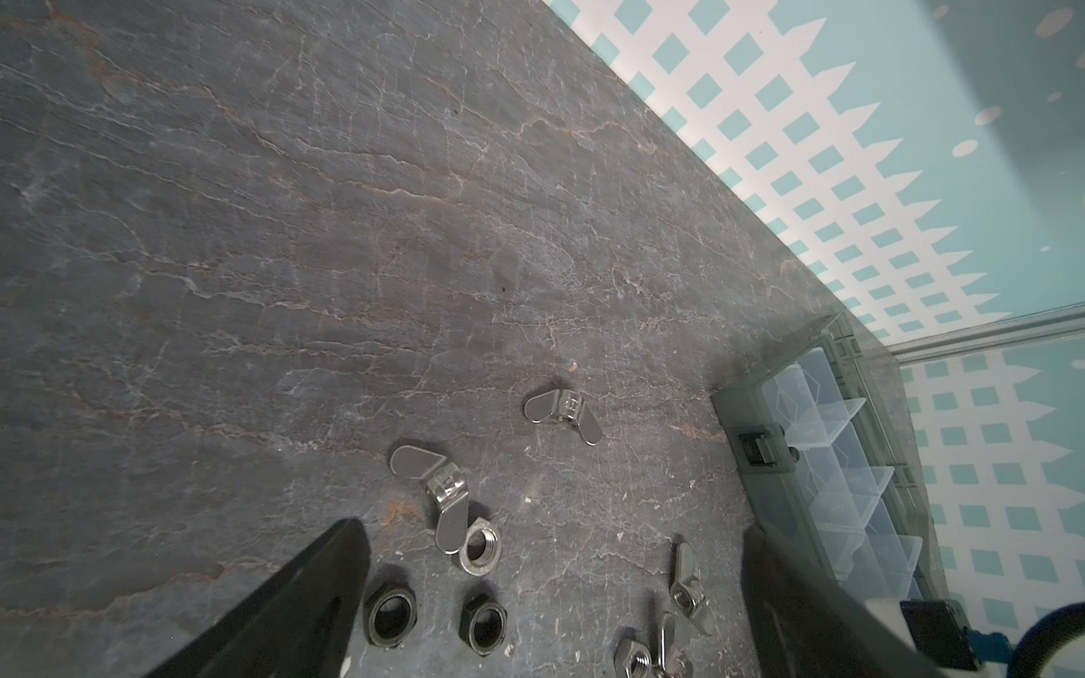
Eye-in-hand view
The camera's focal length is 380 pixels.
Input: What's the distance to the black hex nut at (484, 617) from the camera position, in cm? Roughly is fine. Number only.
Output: 19
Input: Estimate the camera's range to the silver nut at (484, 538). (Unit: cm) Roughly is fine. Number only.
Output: 21
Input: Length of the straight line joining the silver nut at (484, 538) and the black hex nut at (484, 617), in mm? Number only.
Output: 34
